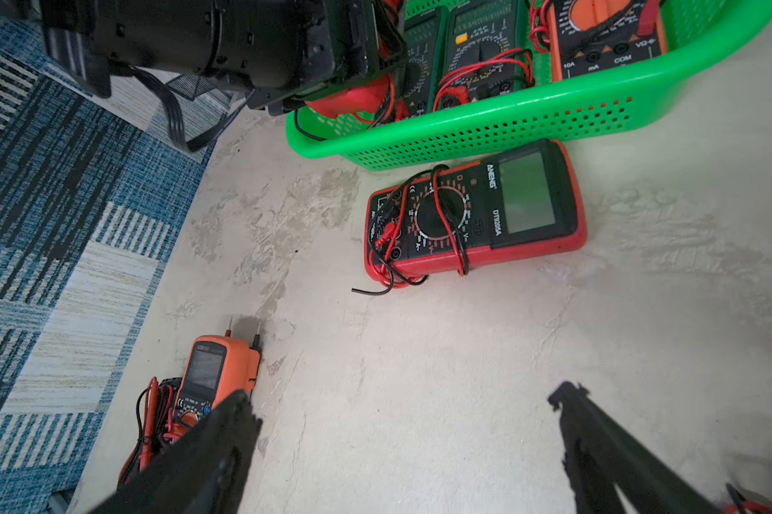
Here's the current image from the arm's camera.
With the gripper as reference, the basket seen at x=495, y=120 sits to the right.
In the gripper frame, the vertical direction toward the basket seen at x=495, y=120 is up.
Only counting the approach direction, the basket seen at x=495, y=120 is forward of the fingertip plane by 6.8 in.
